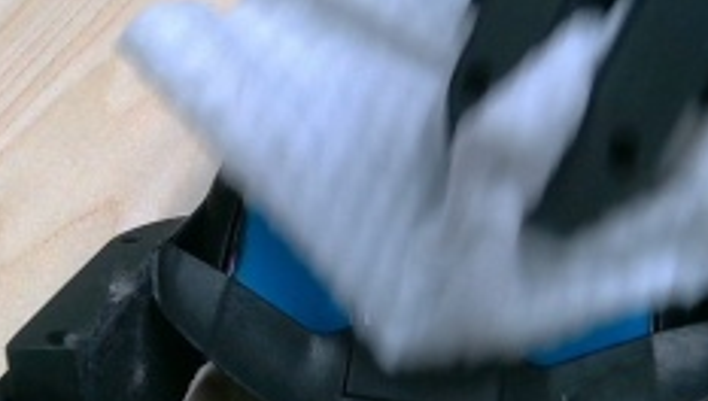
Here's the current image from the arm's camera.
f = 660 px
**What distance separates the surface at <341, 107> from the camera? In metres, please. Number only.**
0.071

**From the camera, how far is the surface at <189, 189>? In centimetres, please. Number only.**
12.8

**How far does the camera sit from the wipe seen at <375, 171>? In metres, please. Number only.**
0.070

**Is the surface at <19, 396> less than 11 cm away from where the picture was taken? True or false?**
True.

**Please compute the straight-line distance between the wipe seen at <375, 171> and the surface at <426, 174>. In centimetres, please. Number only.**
0.5

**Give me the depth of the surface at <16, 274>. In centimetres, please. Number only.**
12.1

